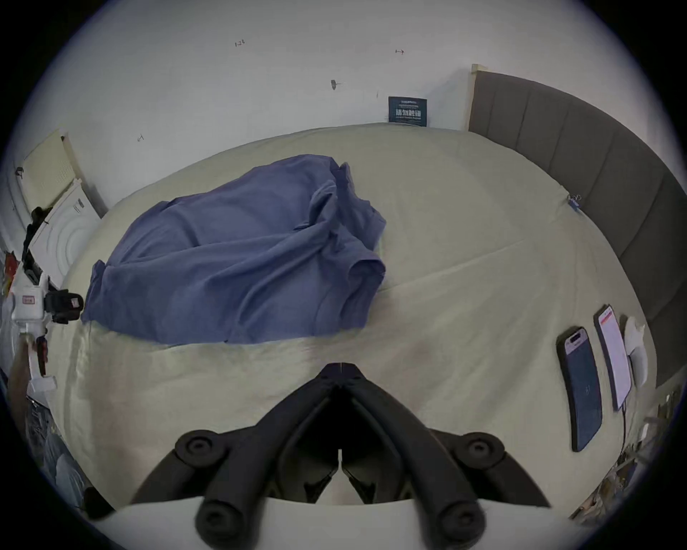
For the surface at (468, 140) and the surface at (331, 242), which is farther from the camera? the surface at (468, 140)
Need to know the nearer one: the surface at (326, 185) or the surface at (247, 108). the surface at (326, 185)
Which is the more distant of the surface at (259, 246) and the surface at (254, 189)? the surface at (254, 189)
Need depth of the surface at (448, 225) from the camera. 9.5 inches
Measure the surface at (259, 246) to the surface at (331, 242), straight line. 3.5 inches
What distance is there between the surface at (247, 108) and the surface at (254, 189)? 26.3 inches
